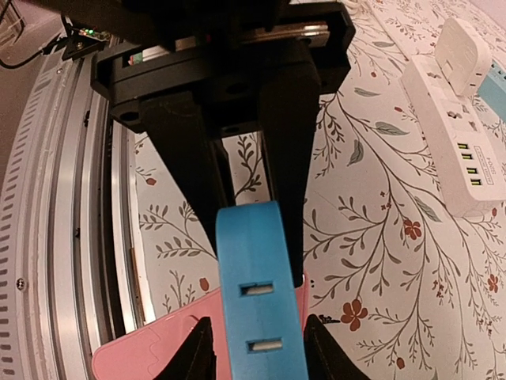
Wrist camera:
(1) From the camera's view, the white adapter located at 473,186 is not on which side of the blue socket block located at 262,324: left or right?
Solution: left
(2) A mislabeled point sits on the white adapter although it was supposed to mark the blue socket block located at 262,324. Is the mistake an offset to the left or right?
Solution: right
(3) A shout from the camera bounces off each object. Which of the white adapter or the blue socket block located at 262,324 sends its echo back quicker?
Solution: the blue socket block
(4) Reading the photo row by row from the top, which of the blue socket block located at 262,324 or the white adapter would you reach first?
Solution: the white adapter
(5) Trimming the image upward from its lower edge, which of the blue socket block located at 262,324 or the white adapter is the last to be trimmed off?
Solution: the white adapter
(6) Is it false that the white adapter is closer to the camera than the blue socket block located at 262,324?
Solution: yes
